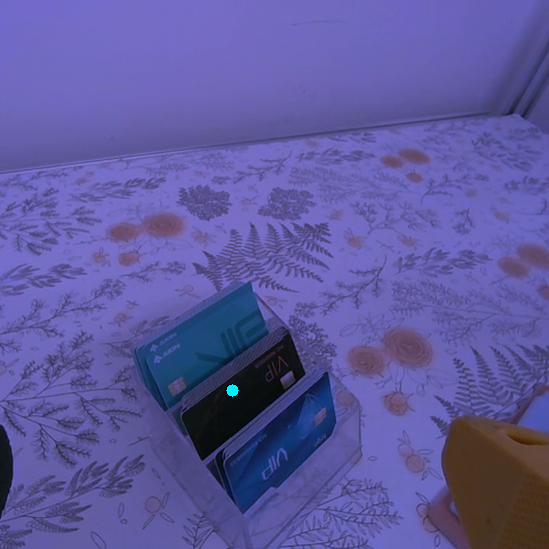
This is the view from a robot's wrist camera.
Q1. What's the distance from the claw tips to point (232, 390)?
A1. roughly 174 millimetres

